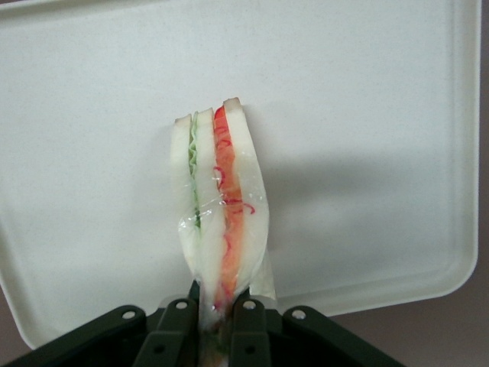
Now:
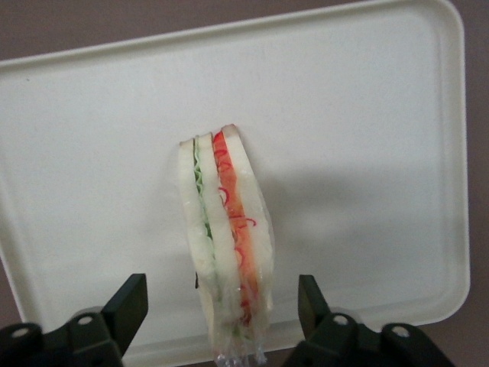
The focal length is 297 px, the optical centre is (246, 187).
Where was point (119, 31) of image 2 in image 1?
out of view
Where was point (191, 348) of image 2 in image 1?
hidden
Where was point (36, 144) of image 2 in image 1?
[15, 109]
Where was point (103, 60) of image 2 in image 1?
[84, 16]
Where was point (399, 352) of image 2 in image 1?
on the gripper
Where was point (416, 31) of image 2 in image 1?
out of view
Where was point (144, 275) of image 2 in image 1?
on the gripper
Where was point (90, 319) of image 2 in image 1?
on the gripper
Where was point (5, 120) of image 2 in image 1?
out of view
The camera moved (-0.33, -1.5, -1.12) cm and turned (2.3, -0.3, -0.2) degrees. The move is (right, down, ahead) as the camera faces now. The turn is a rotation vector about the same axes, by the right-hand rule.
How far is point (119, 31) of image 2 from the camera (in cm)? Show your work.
Match in image 1: out of view, so can't triangulate
Depth by eye ≈ 21.8 cm
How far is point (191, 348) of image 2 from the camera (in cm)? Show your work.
Match in image 1: hidden, so can't triangulate
Depth by eye ≈ 26.4 cm
